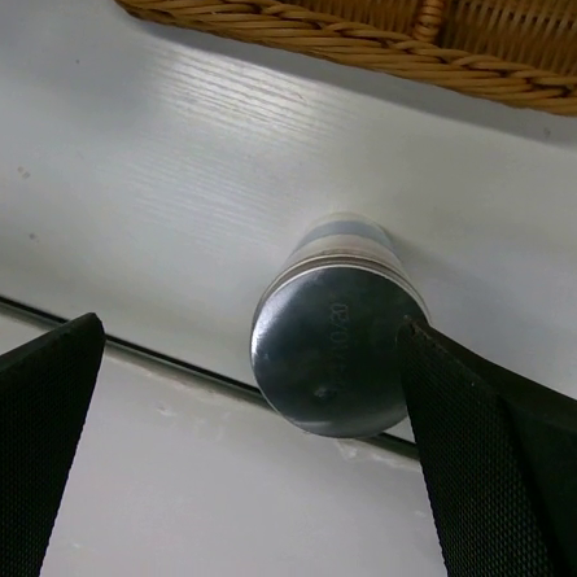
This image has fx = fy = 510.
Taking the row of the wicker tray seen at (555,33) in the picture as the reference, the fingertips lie below it.
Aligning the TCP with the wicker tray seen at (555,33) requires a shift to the right.
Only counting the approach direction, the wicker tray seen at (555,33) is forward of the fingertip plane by 16.9 centimetres.
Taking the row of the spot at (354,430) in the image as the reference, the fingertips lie above it.
